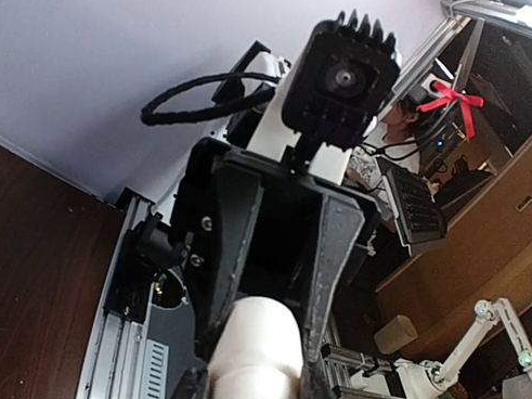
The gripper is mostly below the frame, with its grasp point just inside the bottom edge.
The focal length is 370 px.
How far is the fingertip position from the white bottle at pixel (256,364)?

~1.1 cm

